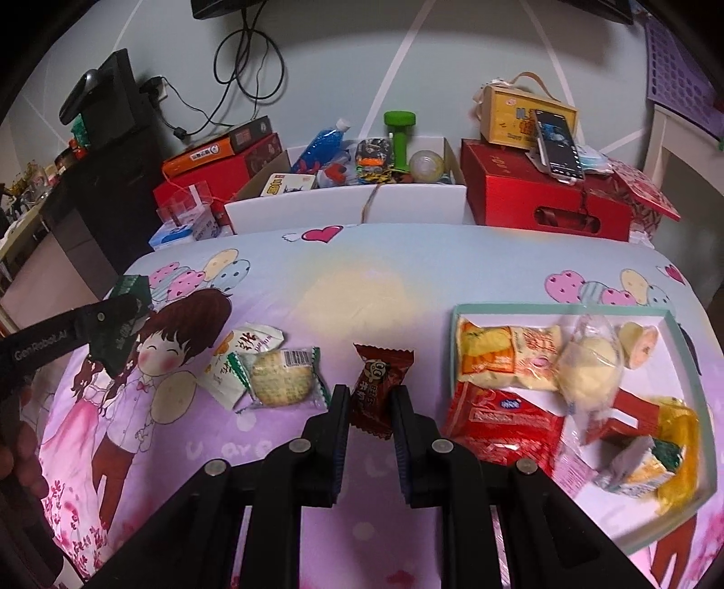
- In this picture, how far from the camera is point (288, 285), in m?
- 0.311 metres
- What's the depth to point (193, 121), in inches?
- 20.8 inches
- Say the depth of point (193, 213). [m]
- 0.507 metres
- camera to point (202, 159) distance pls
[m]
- 0.469 metres
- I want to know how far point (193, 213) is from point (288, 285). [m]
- 0.410 metres
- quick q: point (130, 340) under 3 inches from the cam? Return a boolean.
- false
